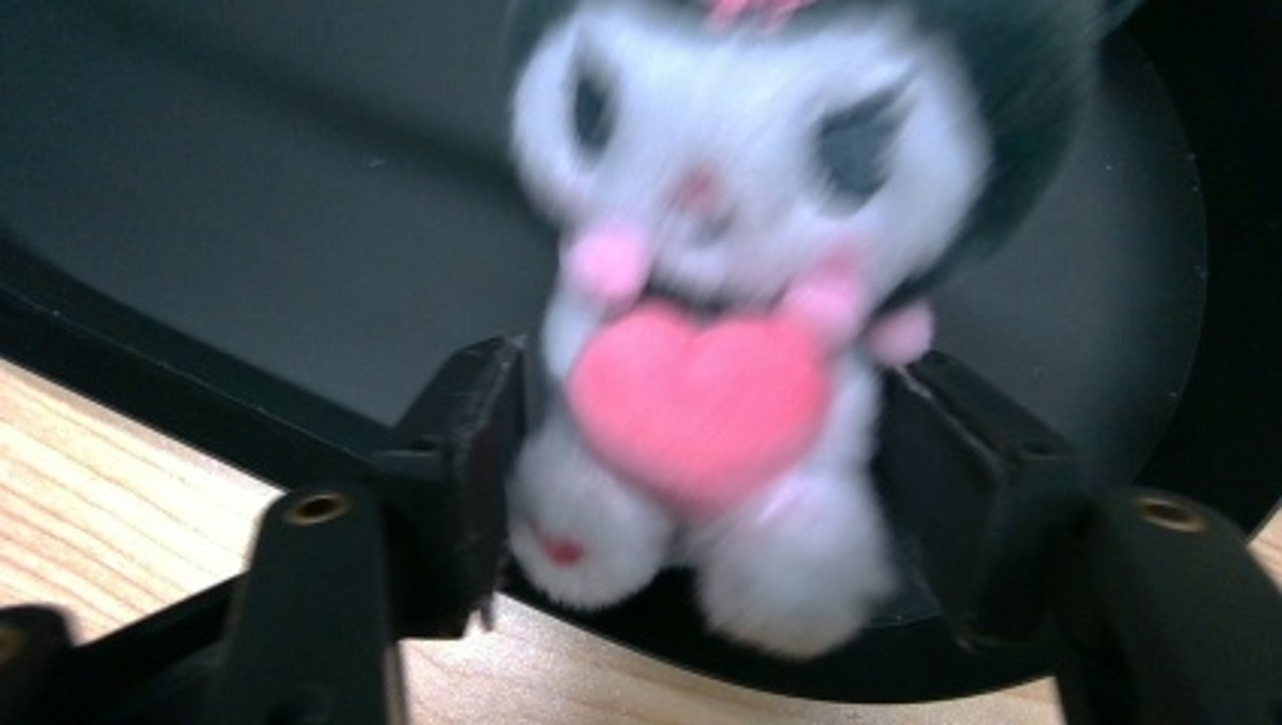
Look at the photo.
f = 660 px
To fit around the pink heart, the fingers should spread 30 mm.
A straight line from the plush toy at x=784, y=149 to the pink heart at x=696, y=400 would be 30 mm long.
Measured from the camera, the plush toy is 74 mm away.
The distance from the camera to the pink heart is 77 mm.
